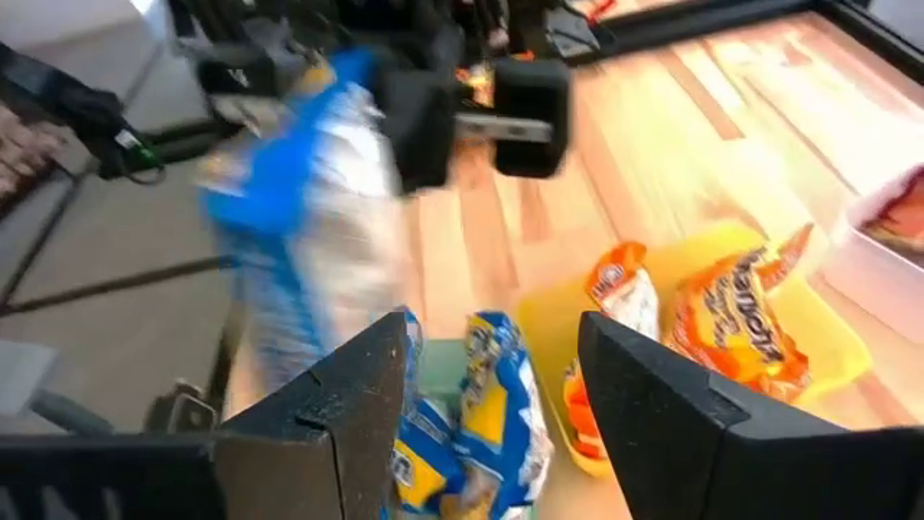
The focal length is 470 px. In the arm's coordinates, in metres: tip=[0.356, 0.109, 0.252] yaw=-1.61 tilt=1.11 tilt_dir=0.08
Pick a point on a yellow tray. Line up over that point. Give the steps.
Yellow tray: at (550, 309)
Going straight down, the gripper lands: below the image
Offset right in the image ≈ 0.007 m
Offset up in the image ≈ 0.176 m
Image right, in the arm's axes = (cos(yaw), sin(yaw)) = (cos(-1.61), sin(-1.61)) = (-0.039, -0.999)
Image up, in the arm's axes = (-sin(yaw), cos(yaw)) = (0.999, -0.039)
Move = offset right · image right + offset up · image up = 0.007 · (-0.039, -0.999) + 0.176 · (0.999, -0.039) = (0.176, -0.014) m
Goal = tip + move = (0.356, 0.109) + (0.176, -0.014) = (0.532, 0.095) m
Length of the move = √(0.176² + (-0.014)²) = 0.177 m
Lined up before the move (within 0.02 m)? 0.177 ≥ 0.02, so no
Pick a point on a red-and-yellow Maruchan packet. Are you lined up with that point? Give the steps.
Red-and-yellow Maruchan packet: at (726, 332)
Going straight down, the gripper lands: below the image
Offset right in the image ≈ 0.109 m
Offset up in the image ≈ 0.095 m
Image right, in the arm's axes = (cos(yaw), sin(yaw)) = (cos(-1.61), sin(-1.61)) = (-0.039, -0.999)
Image up, in the arm's axes = (-sin(yaw), cos(yaw)) = (0.999, -0.039)
Move = offset right · image right + offset up · image up = 0.109 · (-0.039, -0.999) + 0.095 · (0.999, -0.039) = (0.091, -0.113) m
Goal = tip + move = (0.356, 0.109) + (0.091, -0.113) = (0.447, -0.004) m
Length of the move = √(0.091² + (-0.113)²) = 0.145 m
Lined up (within 0.02 m)? 0.145 ≥ 0.02, so no
